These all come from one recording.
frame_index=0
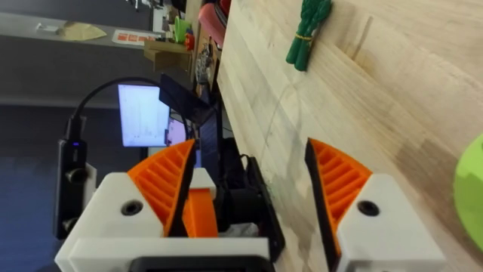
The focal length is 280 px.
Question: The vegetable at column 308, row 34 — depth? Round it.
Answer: The depth is 36 cm.

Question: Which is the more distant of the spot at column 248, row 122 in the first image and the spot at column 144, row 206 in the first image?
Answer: My answer is the spot at column 248, row 122 in the first image.

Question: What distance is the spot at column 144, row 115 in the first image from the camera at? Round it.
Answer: 167 cm.

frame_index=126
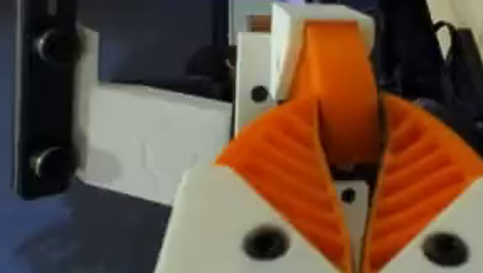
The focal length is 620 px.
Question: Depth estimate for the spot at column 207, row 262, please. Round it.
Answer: It's about 11 cm away.

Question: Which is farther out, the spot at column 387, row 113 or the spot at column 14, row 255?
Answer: the spot at column 14, row 255

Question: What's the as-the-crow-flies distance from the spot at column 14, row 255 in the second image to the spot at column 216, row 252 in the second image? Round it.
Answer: Straight line: 187 cm.

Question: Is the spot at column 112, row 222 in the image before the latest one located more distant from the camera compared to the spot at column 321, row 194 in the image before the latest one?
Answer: nope

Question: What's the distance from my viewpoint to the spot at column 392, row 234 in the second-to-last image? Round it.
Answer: Somewhere near 10 cm.

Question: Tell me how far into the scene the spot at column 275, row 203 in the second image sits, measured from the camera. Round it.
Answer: About 13 cm.

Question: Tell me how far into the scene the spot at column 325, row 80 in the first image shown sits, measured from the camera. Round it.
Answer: It's about 35 cm away.

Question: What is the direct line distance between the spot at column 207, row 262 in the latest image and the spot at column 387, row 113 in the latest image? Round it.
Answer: Roughly 7 cm.

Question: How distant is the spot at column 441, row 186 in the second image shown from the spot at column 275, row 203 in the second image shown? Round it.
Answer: Approximately 4 cm.

